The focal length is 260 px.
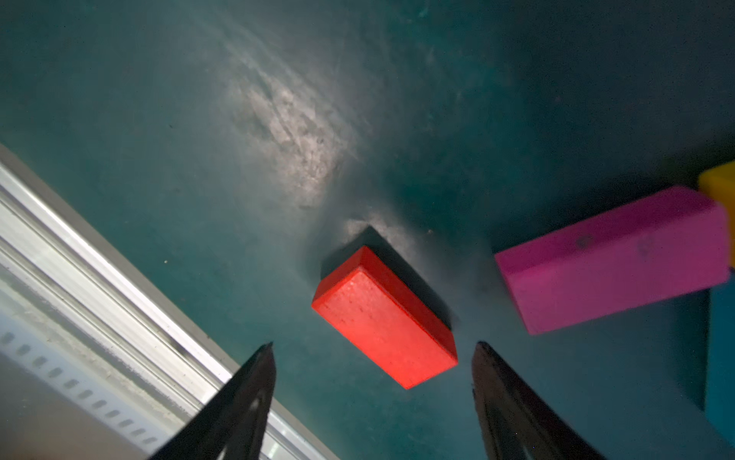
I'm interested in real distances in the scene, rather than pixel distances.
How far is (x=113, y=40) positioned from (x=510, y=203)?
150 millimetres

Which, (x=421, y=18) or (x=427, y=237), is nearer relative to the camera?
(x=421, y=18)

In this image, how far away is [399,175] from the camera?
9.5 centimetres

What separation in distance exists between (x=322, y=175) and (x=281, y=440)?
169 millimetres

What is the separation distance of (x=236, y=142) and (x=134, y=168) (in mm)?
49

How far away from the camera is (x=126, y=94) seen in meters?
0.096

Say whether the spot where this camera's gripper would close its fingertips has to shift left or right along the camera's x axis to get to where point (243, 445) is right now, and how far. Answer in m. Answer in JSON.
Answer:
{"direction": "left", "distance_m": 0.039}

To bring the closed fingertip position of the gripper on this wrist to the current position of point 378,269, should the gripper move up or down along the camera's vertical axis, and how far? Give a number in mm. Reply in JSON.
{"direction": "up", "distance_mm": 33}

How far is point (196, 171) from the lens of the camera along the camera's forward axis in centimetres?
10.5

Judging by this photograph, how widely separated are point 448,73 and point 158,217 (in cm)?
13.2

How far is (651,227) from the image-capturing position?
0.263 ft

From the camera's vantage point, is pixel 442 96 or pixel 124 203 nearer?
pixel 442 96

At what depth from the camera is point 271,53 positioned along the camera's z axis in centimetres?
8.4

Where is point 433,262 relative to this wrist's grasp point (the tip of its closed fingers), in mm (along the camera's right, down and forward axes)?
(27, -35, 13)

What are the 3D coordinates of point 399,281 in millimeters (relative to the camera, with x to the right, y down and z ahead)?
(14, 24, 110)

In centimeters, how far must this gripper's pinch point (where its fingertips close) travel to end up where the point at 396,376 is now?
3.0

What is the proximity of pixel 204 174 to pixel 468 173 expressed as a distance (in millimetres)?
103

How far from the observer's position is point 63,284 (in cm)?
14.3

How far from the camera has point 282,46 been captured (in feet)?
0.274

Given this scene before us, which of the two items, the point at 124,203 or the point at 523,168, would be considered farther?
the point at 124,203

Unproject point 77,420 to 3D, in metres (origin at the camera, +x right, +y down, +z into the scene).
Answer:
(-0.213, 0.137, 0.190)

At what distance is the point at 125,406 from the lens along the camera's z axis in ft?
0.579

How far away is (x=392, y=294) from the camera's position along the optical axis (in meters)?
0.101

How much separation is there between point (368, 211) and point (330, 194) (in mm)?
16

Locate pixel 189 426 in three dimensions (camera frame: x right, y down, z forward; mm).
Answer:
(-43, 46, 62)
